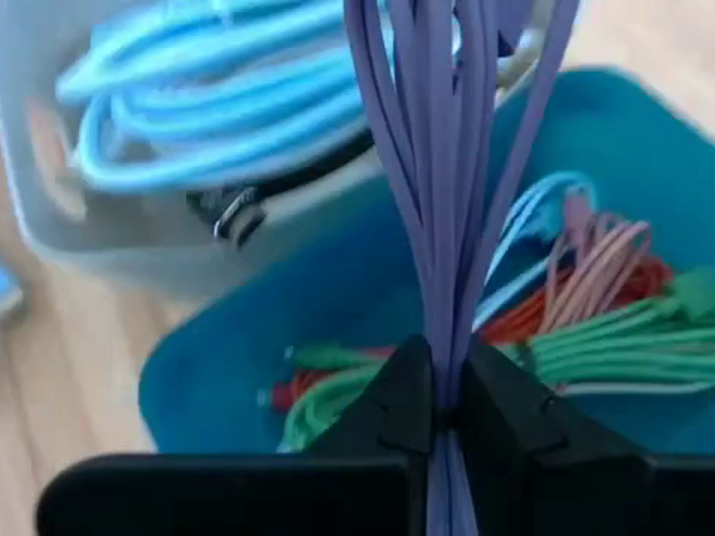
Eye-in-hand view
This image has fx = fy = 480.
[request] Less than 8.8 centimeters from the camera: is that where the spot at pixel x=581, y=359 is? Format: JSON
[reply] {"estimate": false}
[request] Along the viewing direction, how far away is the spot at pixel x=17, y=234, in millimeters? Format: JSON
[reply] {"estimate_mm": 256}
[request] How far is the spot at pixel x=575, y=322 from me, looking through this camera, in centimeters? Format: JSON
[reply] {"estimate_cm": 17}
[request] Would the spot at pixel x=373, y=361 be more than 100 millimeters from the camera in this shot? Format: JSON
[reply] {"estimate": true}
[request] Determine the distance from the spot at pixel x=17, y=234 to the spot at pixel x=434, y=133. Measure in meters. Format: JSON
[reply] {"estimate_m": 0.26}
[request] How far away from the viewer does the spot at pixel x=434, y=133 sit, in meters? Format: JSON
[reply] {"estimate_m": 0.08}
